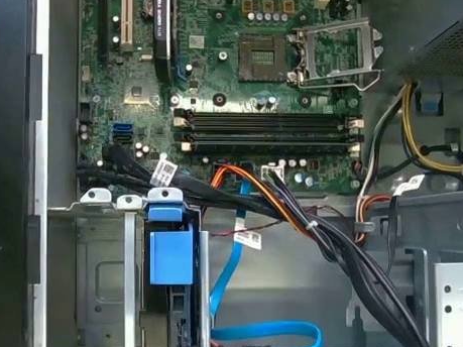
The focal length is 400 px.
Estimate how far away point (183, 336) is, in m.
0.20
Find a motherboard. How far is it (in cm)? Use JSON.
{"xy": [215, 64], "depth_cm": 34.7}
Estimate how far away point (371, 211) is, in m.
0.32
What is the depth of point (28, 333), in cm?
18.1
